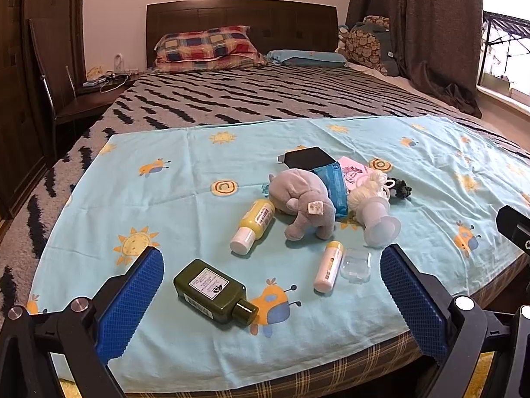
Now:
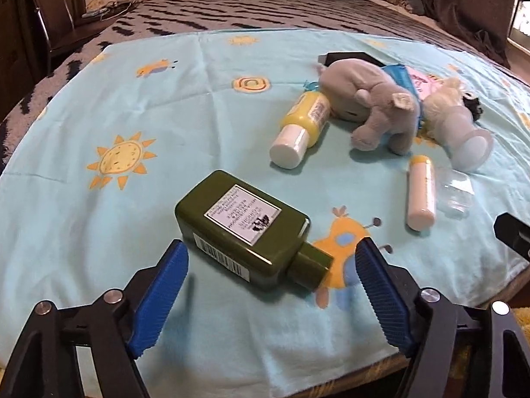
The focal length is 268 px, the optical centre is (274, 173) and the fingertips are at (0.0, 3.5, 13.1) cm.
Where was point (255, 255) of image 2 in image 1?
[214, 305]
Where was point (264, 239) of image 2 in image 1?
[218, 297]
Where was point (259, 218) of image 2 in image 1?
[217, 286]
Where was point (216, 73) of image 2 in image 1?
[199, 176]
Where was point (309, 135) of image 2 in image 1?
[255, 233]
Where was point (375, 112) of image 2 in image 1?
[299, 215]
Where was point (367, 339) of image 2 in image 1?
[284, 356]
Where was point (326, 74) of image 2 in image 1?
[273, 184]
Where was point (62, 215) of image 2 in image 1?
[99, 281]
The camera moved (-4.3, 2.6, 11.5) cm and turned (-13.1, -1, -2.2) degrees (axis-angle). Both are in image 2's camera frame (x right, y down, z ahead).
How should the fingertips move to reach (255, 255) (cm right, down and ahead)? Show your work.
In image 1: (214, 305)
Lens distortion: too large to triangulate
Depth ≈ 11.4 cm
Right of the camera = (x − centre x) × depth ÷ focal length = (255 − 274) × 11.4 ÷ 268 = -0.8 cm
Down from the camera = (y − centre y) × depth ÷ focal length = (255 − 173) × 11.4 ÷ 268 = 3.5 cm
Offset = (right, down, depth) − fingertips = (-0.8, 3.5, 11.4) − (0.0, 3.5, 13.1) = (-0.8, 0.0, -1.7) cm
Would the fingertips close on that exact spot? yes
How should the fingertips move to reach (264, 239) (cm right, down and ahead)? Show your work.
In image 1: (218, 297)
Lens distortion: too large to triangulate
Depth ≈ 11.9 cm
Right of the camera = (x − centre x) × depth ÷ focal length = (264 − 274) × 11.9 ÷ 268 = -0.4 cm
Down from the camera = (y − centre y) × depth ÷ focal length = (239 − 173) × 11.9 ÷ 268 = 2.9 cm
Offset = (right, down, depth) − fingertips = (-0.4, 2.9, 11.9) − (0.0, 3.5, 13.1) = (-0.4, -0.6, -1.2) cm
Would the fingertips close on that exact spot? yes
